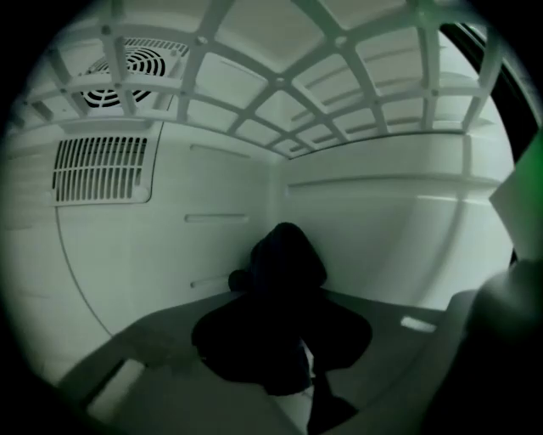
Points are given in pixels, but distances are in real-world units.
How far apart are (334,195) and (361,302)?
78 millimetres

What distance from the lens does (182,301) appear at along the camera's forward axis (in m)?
0.09

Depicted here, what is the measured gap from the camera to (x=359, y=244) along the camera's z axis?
0.08m

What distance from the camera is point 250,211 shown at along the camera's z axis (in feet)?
0.42

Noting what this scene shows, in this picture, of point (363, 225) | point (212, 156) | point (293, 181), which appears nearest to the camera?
point (363, 225)

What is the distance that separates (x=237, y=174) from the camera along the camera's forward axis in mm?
115

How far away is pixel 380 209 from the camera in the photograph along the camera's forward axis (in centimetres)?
6.8

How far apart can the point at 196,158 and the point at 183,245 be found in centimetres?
7.4

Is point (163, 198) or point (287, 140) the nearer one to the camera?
point (163, 198)

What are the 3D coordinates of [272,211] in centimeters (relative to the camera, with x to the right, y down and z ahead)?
(-0.5, -1.1, 14.3)

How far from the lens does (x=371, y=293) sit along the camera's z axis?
7.0 cm

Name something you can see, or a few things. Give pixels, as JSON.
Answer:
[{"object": "round fan grille", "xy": [128, 64]}, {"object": "slotted vent", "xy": [102, 170]}]

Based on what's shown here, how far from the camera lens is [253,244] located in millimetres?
132

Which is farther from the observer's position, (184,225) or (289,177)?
(289,177)

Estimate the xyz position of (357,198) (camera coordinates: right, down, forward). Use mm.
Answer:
(56, -16, 80)

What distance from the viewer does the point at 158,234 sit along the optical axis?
7.8 cm

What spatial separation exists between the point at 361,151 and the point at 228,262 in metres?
0.15

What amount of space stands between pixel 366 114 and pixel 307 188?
0.08 meters
